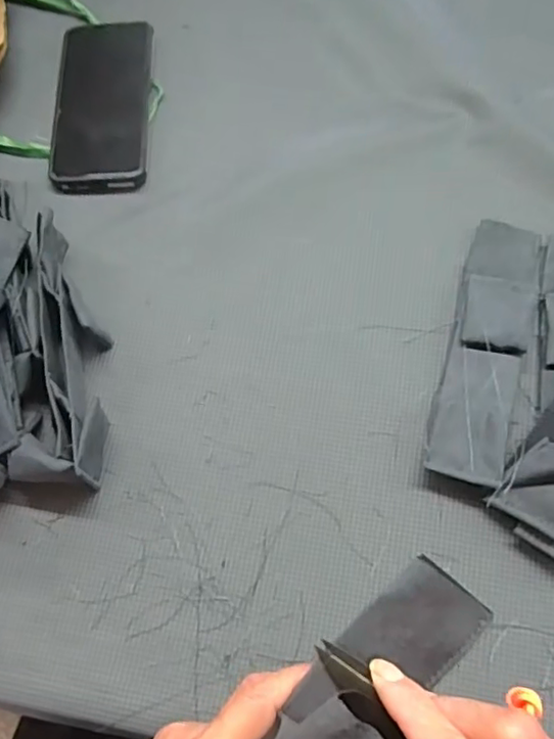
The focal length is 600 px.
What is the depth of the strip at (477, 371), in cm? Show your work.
Edge pixels: (524, 229), (465, 483)
Real size parallel to the image plane: about 17.4 cm
Size in the image = sqrt((524 - 465)^2 + (483 - 229)^2) = 261 px
Depth = focal length * real size / size in the image = 600 * 17.4 / 261 = 40.0 cm
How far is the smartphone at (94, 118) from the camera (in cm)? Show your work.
Edge pixels: (106, 24), (96, 194)
Real size parallel to the image plane: about 13.8 cm
Size in the image = sqrt((106 - 96)^2 + (194 - 24)^2) = 170 px
Depth = focal length * real size / size in the image = 600 * 13.8 / 170 = 48.7 cm
